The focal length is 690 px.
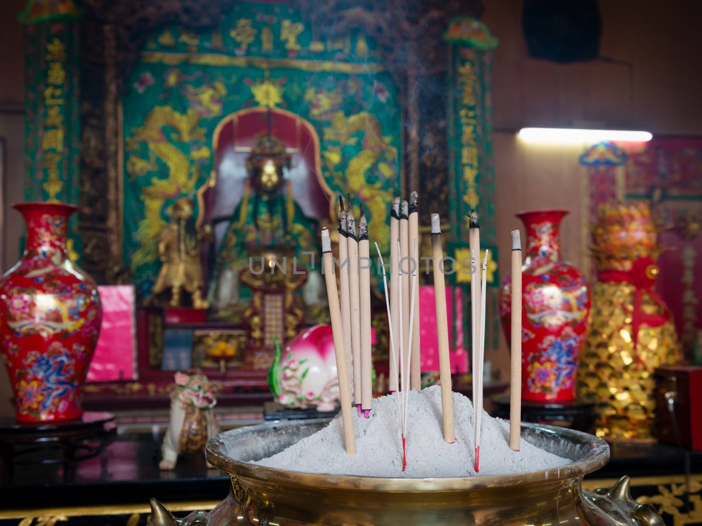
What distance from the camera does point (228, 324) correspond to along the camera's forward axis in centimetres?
496

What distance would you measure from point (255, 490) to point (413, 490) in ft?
0.61

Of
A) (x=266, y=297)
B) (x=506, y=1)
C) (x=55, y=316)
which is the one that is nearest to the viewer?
(x=55, y=316)

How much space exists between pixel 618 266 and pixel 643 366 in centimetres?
31

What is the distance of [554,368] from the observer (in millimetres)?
1906

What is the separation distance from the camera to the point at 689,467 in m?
1.75

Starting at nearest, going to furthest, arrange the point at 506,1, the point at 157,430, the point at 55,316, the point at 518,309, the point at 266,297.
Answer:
the point at 518,309, the point at 55,316, the point at 157,430, the point at 266,297, the point at 506,1

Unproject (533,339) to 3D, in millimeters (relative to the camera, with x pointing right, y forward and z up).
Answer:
(507, 1904, -213)

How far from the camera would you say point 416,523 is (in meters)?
0.62

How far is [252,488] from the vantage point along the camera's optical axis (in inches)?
27.5

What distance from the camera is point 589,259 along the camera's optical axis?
5.60m

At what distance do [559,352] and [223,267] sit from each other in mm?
3852

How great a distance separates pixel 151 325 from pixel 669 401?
3887 mm

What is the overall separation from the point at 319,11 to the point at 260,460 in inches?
201

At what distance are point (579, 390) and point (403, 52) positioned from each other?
3.87 metres

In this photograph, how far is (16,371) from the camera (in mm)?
1881

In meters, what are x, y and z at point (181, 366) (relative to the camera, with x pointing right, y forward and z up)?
(-1.18, 4.79, -0.72)

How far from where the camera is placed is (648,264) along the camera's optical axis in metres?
2.04

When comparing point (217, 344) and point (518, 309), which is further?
point (217, 344)

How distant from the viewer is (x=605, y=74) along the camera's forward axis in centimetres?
574

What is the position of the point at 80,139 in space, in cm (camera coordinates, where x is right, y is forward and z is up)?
(-187, 479, 86)
